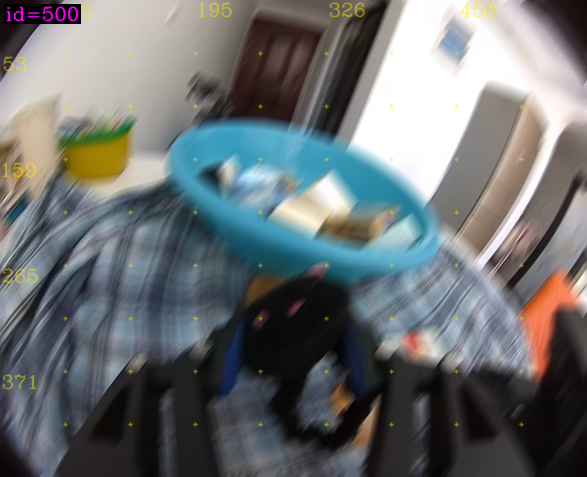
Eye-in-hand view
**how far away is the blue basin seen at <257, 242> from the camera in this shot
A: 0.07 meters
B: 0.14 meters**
B

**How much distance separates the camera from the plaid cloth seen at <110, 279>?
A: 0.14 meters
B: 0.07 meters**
A

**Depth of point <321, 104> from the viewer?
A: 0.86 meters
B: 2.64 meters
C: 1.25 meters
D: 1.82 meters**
B

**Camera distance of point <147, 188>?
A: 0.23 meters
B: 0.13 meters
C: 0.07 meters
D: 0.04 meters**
A

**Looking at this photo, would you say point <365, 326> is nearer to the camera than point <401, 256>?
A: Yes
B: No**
A

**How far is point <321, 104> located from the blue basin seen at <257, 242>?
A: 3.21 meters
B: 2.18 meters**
A

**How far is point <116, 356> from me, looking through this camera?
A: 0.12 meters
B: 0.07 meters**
A

